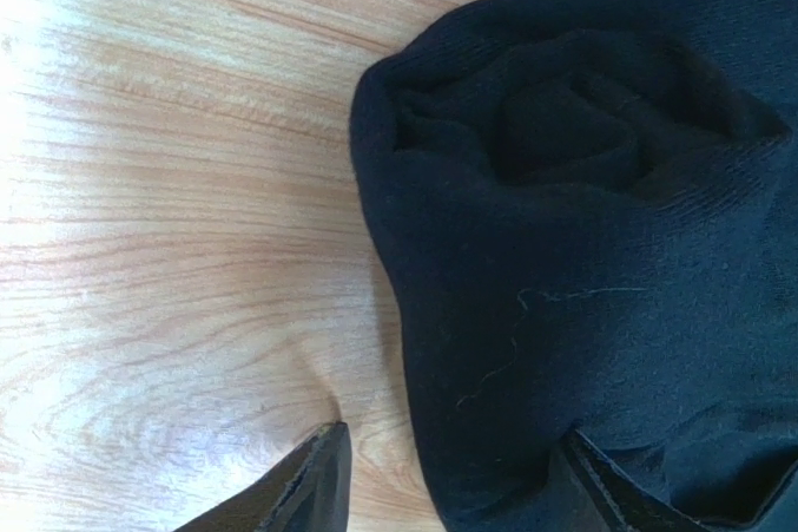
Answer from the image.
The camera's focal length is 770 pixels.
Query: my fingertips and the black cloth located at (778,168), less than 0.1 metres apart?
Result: Yes
